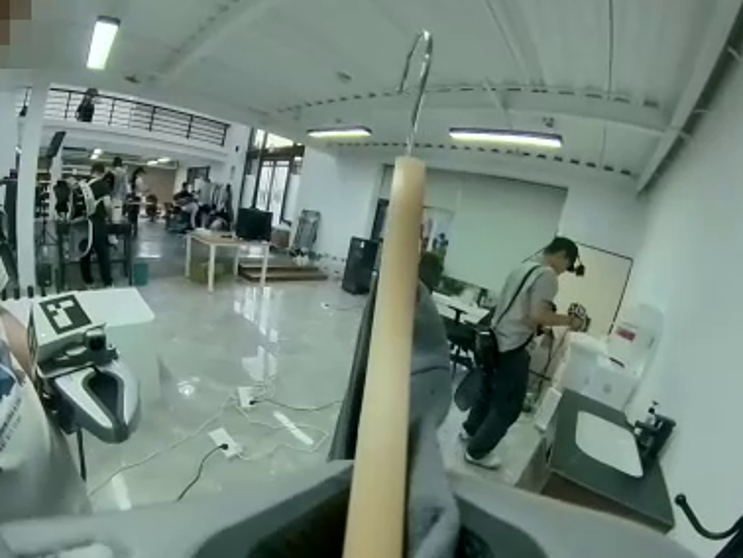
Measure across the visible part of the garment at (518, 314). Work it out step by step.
Real size ≈ 56.5 cm
Edge pixels: (501, 351), (544, 264)
Size in pixels = √((544 - 501)² + (351 - 264)²) = 97 px
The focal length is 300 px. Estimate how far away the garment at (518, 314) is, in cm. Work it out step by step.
Depth = focal length · real size / size in pixels = 300 · 56.5 / 97 = 174.7 cm
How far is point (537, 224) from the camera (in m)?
4.062
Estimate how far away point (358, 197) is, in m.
5.344
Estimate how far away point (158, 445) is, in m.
1.347
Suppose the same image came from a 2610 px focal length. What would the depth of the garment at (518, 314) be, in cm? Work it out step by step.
Depth = focal length · real size / size in pixels = 2610 · 56.5 / 97 = 1520.3 cm
